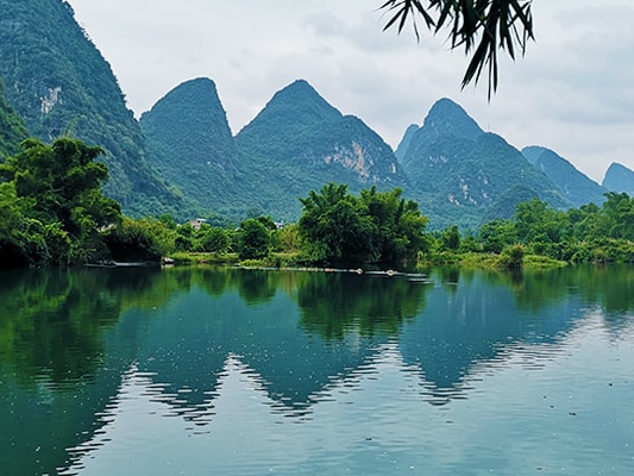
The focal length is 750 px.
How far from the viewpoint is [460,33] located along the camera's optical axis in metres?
2.92

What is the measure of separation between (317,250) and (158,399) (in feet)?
105

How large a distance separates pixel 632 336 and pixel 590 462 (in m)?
8.65

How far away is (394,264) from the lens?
45.6 metres

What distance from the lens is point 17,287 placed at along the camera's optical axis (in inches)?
926

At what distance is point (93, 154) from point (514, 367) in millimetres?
31384

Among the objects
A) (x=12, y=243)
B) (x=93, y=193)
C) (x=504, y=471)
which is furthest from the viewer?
(x=93, y=193)

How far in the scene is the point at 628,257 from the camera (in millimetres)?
61739

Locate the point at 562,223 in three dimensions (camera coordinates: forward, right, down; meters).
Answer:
(73.67, 24.49, -1.49)

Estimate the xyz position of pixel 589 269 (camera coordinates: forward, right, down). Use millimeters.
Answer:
(45770, 16948, 1963)

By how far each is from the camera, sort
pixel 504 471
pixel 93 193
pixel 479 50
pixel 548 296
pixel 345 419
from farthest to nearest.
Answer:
1. pixel 93 193
2. pixel 548 296
3. pixel 345 419
4. pixel 504 471
5. pixel 479 50

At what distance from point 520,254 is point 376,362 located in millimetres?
35286

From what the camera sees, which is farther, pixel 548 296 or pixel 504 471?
pixel 548 296

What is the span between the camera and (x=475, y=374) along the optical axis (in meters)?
10.7

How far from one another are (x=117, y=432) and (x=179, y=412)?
954 mm

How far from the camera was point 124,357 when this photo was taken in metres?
11.6

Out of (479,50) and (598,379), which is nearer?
(479,50)

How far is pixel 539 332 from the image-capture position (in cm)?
1503

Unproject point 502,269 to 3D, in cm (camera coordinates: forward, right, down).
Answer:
(4379, 1098, 187)

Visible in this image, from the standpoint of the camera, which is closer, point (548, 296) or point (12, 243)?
point (548, 296)

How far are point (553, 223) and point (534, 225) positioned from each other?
6.27 feet

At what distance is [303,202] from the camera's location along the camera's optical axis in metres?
42.2

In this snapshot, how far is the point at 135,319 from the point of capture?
16.2 m
